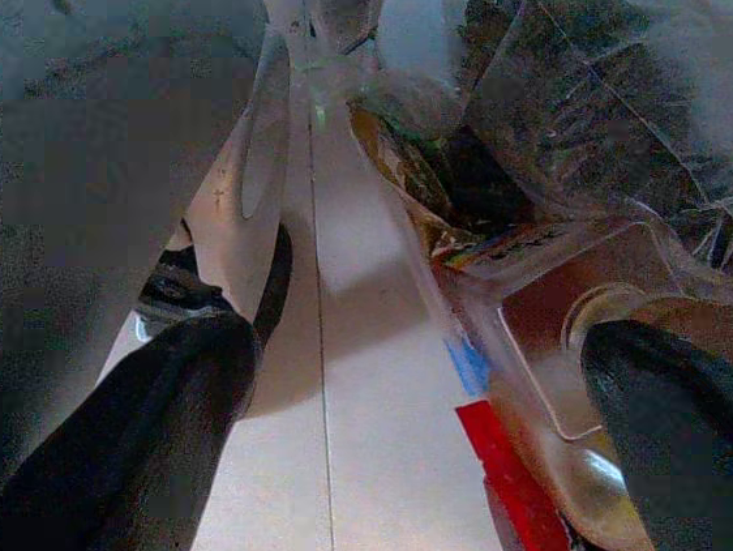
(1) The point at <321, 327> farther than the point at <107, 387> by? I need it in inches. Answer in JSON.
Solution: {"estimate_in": 17.7}
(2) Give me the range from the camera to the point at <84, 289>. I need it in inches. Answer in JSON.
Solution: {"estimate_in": 3.6}
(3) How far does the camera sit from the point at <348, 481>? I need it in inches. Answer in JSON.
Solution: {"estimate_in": 20.2}
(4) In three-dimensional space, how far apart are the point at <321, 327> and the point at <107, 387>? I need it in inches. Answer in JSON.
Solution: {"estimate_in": 17.8}
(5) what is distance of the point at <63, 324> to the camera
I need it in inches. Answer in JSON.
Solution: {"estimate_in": 3.4}
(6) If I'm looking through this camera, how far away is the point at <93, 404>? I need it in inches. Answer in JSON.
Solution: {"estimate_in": 2.7}
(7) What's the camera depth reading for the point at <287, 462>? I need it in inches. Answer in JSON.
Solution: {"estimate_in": 20.3}
